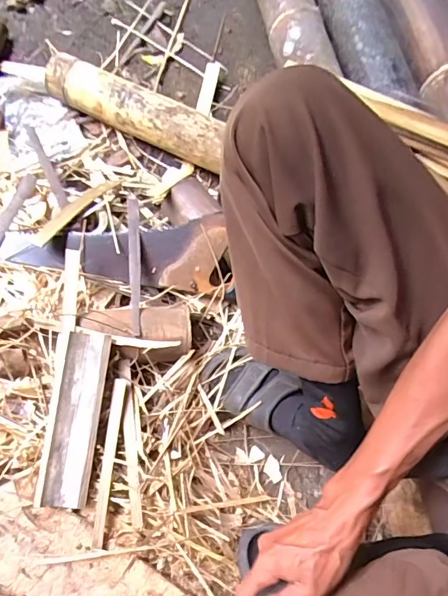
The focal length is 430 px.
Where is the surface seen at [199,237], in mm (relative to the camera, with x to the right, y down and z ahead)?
(-41, -87, 679)

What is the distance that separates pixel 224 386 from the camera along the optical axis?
2.046ft

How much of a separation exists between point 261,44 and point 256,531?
0.891 meters

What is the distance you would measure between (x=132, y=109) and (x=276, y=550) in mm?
710

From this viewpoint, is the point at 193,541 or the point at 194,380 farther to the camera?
the point at 194,380

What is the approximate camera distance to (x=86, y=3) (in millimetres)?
972

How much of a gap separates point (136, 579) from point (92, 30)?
99.8 centimetres

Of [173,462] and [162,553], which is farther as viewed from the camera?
[173,462]

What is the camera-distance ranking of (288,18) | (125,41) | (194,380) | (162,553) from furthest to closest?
(125,41), (288,18), (194,380), (162,553)

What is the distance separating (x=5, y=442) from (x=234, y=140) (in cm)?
46.7

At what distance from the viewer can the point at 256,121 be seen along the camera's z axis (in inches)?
14.34

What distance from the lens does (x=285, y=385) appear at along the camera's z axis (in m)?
0.611

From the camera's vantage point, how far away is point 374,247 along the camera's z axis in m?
0.379

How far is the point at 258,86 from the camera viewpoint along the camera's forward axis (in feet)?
1.239

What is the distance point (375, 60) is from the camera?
752mm

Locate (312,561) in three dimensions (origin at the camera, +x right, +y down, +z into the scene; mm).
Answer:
(80, 240, 366)

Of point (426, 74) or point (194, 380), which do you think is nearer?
point (194, 380)

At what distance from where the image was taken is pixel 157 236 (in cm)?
68.5

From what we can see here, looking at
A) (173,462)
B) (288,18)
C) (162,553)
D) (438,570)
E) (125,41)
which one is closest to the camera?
(438,570)

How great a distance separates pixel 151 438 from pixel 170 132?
0.506m

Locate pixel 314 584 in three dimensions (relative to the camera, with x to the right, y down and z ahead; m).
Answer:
(0.081, 0.256, 0.356)

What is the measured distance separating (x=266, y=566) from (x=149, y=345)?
311mm

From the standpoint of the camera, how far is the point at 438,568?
13.63 inches
